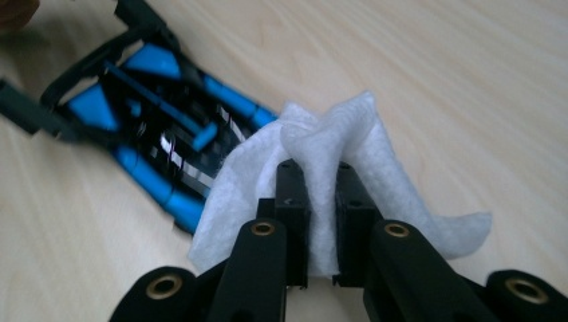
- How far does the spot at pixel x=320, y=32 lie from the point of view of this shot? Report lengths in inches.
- Roughly 7.6 in from the viewpoint.
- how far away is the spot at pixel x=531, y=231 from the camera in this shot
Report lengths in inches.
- About 4.9 in.
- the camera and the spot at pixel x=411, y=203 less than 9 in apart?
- Yes
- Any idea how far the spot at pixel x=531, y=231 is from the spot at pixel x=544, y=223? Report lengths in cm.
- It comes to 0.8 cm.
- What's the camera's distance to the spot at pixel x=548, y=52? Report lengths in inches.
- Roughly 6.8 in from the viewpoint.
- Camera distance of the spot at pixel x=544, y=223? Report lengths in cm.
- Close to 12.6 cm.
